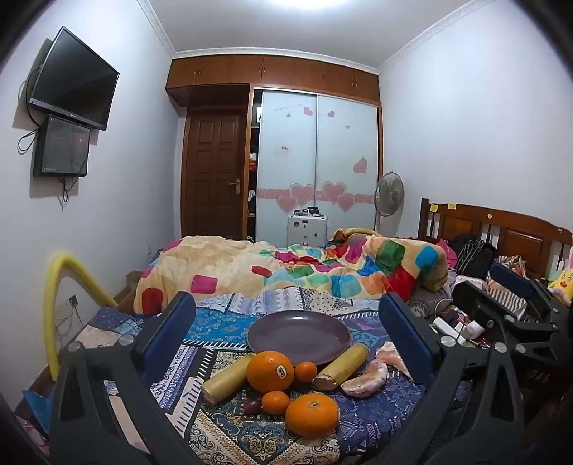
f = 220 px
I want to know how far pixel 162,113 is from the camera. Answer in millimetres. 1933 mm.
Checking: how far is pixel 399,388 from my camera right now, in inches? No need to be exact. 9 in.
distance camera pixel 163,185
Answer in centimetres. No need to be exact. 225 cm.
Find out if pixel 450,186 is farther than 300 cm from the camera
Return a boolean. False
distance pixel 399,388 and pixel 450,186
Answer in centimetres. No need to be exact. 164 cm.
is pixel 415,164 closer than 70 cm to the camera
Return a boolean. False
